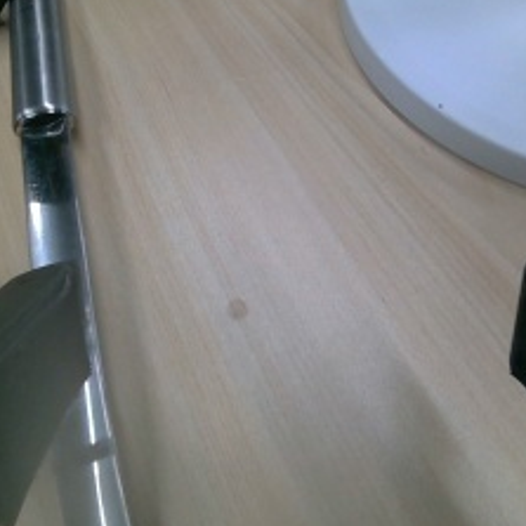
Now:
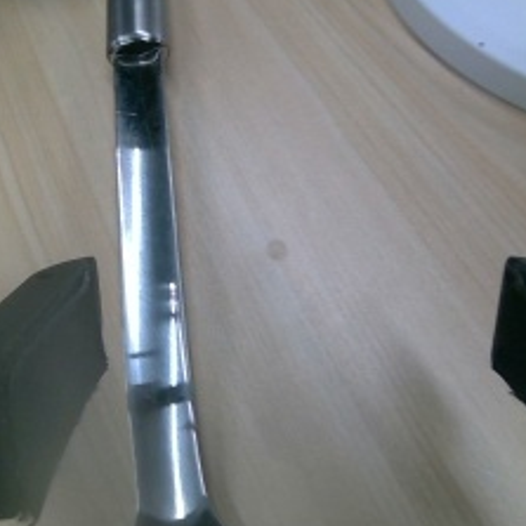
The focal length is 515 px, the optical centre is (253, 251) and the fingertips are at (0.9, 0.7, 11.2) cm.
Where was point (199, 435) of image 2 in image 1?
[126, 487]
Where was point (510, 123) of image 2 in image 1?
[470, 182]
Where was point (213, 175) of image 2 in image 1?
[177, 233]
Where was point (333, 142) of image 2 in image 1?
[297, 200]
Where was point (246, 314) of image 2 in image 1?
[204, 375]
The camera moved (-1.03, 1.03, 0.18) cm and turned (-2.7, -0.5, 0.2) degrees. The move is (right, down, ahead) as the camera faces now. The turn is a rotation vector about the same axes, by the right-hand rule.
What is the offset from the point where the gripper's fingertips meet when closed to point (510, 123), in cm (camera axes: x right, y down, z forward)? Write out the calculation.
Same point in image 1: (470, 182)
Lens distortion: small
With the camera's turn undone = (470, 182) rotated by (2.7, 0.5, -0.2) degrees = (477, 156)
Shift in x = 477 - 510 = -33 px
Pixels from centre = 477 - 253 = 224 px
Depth = (focal length × move right - pixels from centre × move ahead) / shift = (515 × (-1.03) - 224 × 0.18) / (-33) = (-530.45 - 40.32) / (-33) = -570.77 / (-33) = 17.3 cm
Right of the camera = (x - centre x) × depth / focal length = (510 - 253) × 17.3 / 515 = 8.6 cm
Down from the camera = (y - centre y) × depth / focal length = (123 - 251) × 17.3 / 515 = -4.3 cm
Offset = (right, down, depth) - fingertips = (8.6, -4.3, 17.3) - (0.9, 0.7, 11.2) = (7.7, -5.0, 6.1) cm
Between the fingers? no
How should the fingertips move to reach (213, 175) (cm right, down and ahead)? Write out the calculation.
Same point in image 1: (177, 233)
Lens distortion: small
With the camera's turn undone = (177, 233) rotated by (2.7, 0.5, -0.2) degrees = (181, 209)
Shift in y = 209 - 175 = 34 px
Pixels from centre = 209 - 251 = -42 px
Depth = (focal length × move down - pixels from centre × move ahead) / shift = (515 × 1.03 - (-42) × 0.18) / 34 = (530.45 - (-7.56)) / 34 = 538.01 / 34 = 15.8 cm
Right of the camera = (x - centre x) × depth / focal length = (213 - 253) × 15.8 / 515 = -1.2 cm
Down from the camera = (y - centre y) × depth / focal length = (175 - 251) × 15.8 / 515 = -2.3 cm
Offset = (right, down, depth) - fingertips = (-1.2, -2.3, 15.8) - (0.9, 0.7, 11.2) = (-2.1, -3.0, 4.6) cm
Between the fingers? no
